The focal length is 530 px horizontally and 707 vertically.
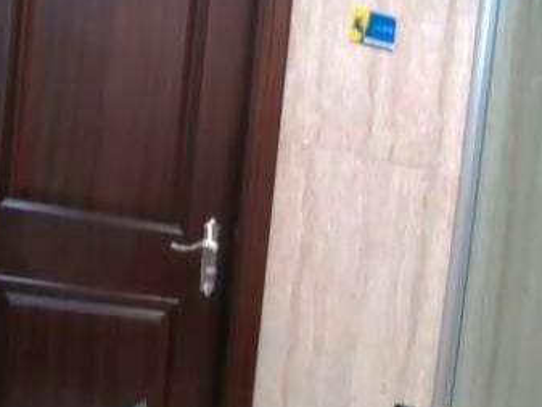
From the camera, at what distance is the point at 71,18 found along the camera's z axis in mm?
1236

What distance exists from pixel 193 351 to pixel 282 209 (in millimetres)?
350

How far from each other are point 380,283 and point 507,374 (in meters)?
0.326

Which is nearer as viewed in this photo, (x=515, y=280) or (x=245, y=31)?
(x=515, y=280)

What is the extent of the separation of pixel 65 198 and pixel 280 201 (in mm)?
516

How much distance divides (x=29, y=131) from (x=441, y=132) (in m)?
1.023

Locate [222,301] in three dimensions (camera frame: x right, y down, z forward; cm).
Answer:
(-12.1, 18.5, 130.8)

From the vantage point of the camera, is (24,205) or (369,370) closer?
(24,205)

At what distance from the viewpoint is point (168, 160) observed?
1.293 m

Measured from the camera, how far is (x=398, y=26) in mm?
1356

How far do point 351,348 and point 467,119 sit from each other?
1.781ft

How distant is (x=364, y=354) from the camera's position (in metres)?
1.325

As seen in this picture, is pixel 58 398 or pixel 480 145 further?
pixel 480 145

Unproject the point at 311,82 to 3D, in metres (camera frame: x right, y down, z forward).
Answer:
(0.097, -0.220, 1.293)

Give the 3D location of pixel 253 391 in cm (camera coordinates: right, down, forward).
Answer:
(-4.2, 33.6, 123.2)

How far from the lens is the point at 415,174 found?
1367mm

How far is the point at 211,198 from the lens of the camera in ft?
4.334

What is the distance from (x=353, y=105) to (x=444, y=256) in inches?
15.26

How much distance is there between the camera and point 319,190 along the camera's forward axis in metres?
1.296

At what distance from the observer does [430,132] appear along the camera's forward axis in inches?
54.31

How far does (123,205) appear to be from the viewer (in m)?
1.263
